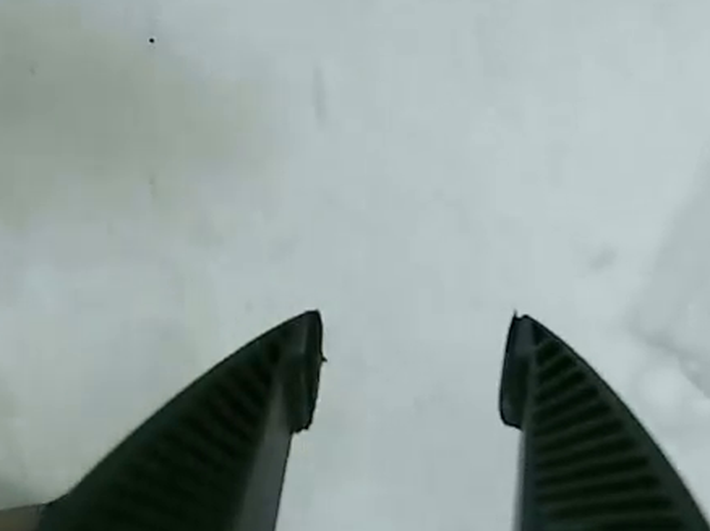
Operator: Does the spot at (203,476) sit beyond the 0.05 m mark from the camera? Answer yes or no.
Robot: yes
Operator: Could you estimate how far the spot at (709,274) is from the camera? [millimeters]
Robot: Somewhere near 217 mm.
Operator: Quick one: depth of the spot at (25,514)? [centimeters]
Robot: It's about 22.6 cm away.
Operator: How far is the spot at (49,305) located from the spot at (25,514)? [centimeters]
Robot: Close to 6.8 cm.
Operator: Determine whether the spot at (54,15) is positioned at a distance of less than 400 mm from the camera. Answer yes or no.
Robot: yes
